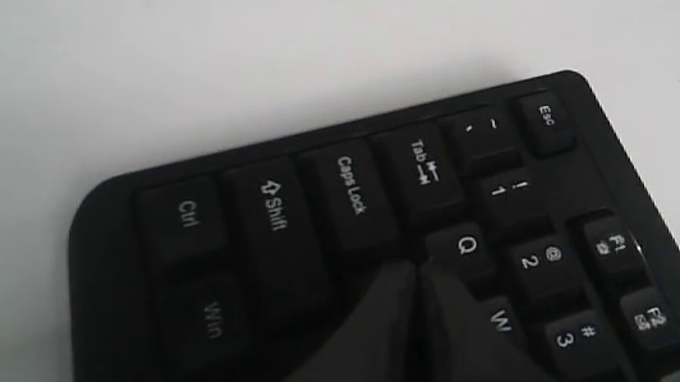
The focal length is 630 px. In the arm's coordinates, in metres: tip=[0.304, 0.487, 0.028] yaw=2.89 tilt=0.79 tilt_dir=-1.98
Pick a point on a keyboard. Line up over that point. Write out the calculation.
Keyboard: pixel (217, 265)
Where the gripper would land: (385, 363)
Gap right in the image ≈ -0.041 m
Gap up in the image ≈ 0.017 m
Image right, in the arm's axes = (cos(yaw), sin(yaw)) = (cos(2.89), sin(2.89)) = (-0.969, 0.249)
Image up, in the arm's axes = (-sin(yaw), cos(yaw)) = (-0.249, -0.969)
Move = gap right × image right + gap up × image up = -0.041 × (-0.969, 0.249) + 0.017 × (-0.249, -0.969) = (0.035, -0.027) m
Goal = tip + move = (0.304, 0.487) + (0.035, -0.027) = (0.339, 0.460) m
Distance to move = √(0.035² + (-0.027)²) = 0.044 m
Already lined up (within 0.02 m)? 0.044 ≥ 0.02, so no
